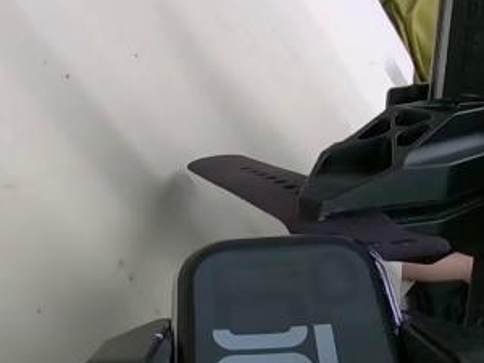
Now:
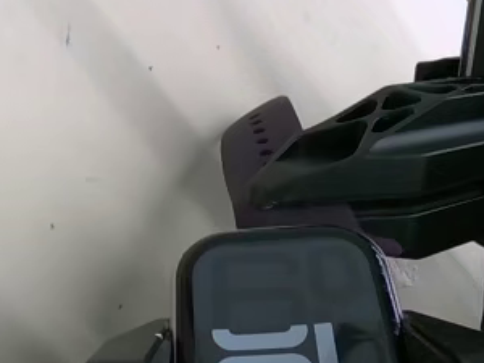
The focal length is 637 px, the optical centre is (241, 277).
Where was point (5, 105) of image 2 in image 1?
out of view
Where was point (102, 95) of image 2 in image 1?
[22, 105]
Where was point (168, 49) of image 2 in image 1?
[89, 58]
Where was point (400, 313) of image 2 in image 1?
on the gripper
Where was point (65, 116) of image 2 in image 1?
out of view
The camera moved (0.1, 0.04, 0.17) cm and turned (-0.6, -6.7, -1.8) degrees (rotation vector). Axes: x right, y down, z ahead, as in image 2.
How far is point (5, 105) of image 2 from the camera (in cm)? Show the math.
Match in image 1: out of view, so can't triangulate
Depth by eye ≈ 16.7 cm
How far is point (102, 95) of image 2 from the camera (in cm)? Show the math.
Match in image 1: (22, 105)
Lens distortion: small
Without the rotation = (22, 105) rotated by (0.6, 6.7, 1.8) degrees = (107, 98)
Disparity in x = 107 − 102 = 5 px, too small to triangulate
Depth by eye ≈ 19.6 cm
